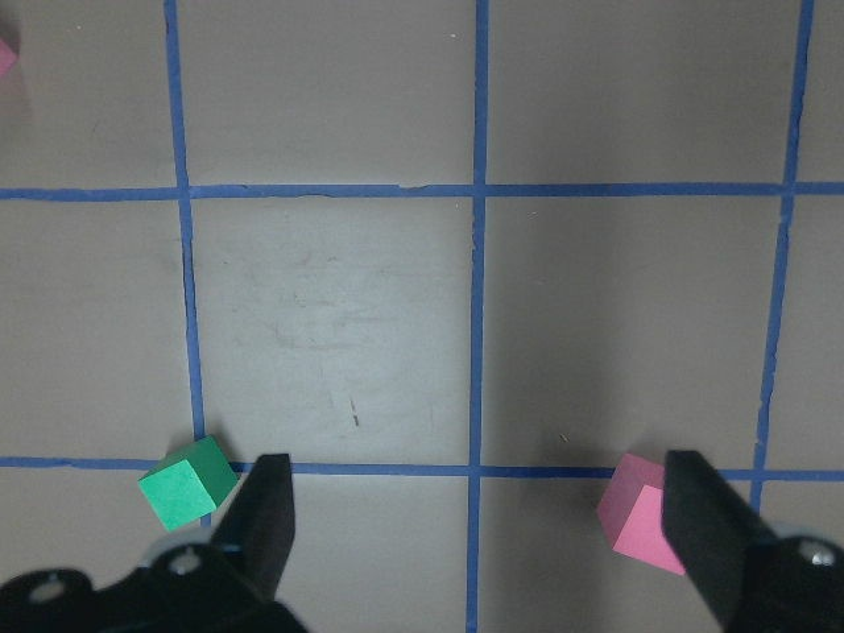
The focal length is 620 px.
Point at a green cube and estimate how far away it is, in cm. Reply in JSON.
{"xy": [189, 484], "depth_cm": 49.6}
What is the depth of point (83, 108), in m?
0.492
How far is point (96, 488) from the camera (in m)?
0.552
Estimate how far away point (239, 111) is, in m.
0.487
